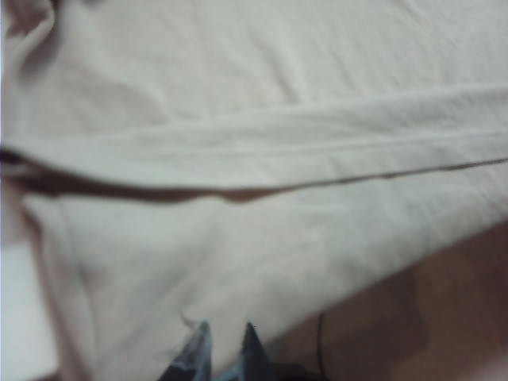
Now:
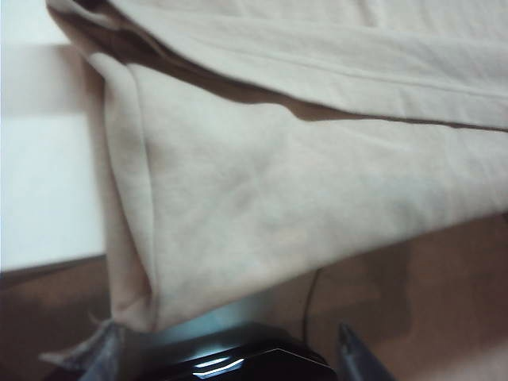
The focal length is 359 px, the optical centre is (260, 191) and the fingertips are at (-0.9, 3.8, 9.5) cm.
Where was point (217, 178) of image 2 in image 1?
[154, 283]
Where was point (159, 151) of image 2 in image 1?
[93, 272]
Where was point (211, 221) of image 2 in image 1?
[153, 323]
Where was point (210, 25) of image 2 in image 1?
[136, 138]
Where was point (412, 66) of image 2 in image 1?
[336, 132]
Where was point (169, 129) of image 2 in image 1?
[100, 250]
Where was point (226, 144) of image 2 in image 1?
[160, 249]
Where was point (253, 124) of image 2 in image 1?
[186, 221]
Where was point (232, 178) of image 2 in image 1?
[169, 278]
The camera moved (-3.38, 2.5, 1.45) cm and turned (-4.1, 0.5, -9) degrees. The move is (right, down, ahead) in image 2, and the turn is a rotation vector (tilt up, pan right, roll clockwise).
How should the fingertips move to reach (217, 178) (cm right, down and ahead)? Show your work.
Same point in image 1: (154, 283)
Lens distortion: small
Without the rotation = (154, 283) rotated by (4.1, -0.5, 9) degrees = (141, 239)
Disparity in x = 141 - 217 = -76 px
Pixels from centre = 141 - 260 = -119 px
Depth = (focal length * move right - pixels from centre * move ahead) / disparity = (359 * (-3.38) - (-119) * 1.45) / (-76) = (-1213.42 - (-172.55)) / (-76) = -1040.87 / (-76) = 13.7 cm
Right of the camera = (x - centre x) * depth / focal length = (217 - 260) * 13.7 / 359 = -1.6 cm
Down from the camera = (y - centre y) * depth / focal length = (178 - 191) * 13.7 / 359 = -0.5 cm
From the fingertips = (right, down, depth) - fingertips = (-1.6, -0.5, 13.7) - (-0.9, 3.8, 9.5) = (-0.7, -4.3, 4.2) cm
Between the fingers? no
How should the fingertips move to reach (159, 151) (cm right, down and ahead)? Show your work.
Same point in image 1: (93, 272)
Lens distortion: small
Without the rotation = (93, 272) rotated by (4.1, -0.5, 9) degrees = (82, 219)
Disparity in x = 82 - 159 = -77 px
Pixels from centre = 82 - 260 = -178 px
Depth = (focal length * move right - pixels from centre * move ahead) / disparity = (359 * (-3.38) - (-178) * 1.45) / (-77) = (-1213.42 - (-258.1)) / (-77) = -955.32 / (-77) = 12.4 cm
Right of the camera = (x - centre x) * depth / focal length = (159 - 260) * 12.4 / 359 = -3.5 cm
Down from the camera = (y - centre y) * depth / focal length = (151 - 191) * 12.4 / 359 = -1.4 cm
From the fingertips = (right, down, depth) - fingertips = (-3.5, -1.4, 12.4) - (-0.9, 3.8, 9.5) = (-2.6, -5.2, 2.9) cm
Between the fingers? no
